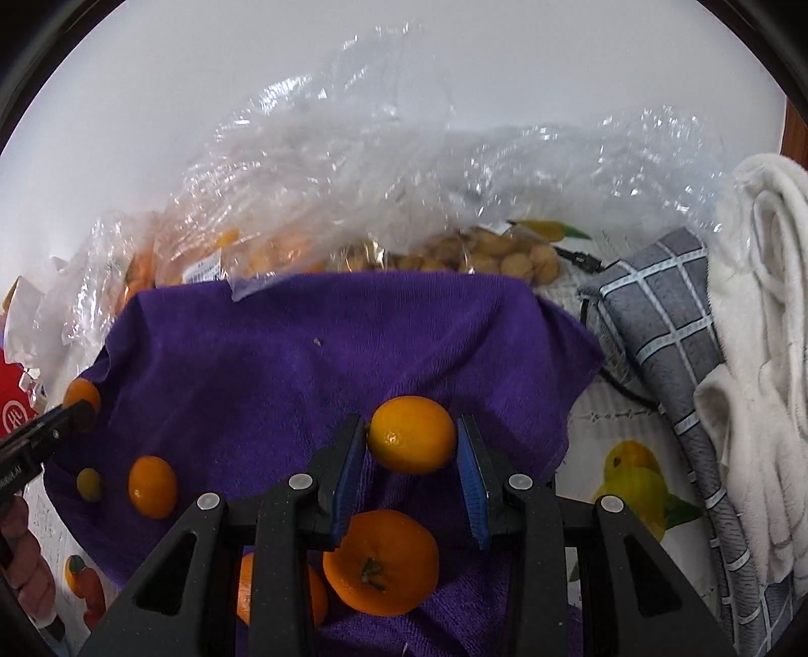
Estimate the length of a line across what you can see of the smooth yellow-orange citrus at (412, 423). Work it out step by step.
Actual span ≈ 3.0 cm
Edge pixels: (412, 395), (412, 474)
Apparent span = 474 − 395 = 79 px
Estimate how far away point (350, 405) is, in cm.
15.2
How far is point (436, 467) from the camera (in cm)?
10.7
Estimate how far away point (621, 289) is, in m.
0.145
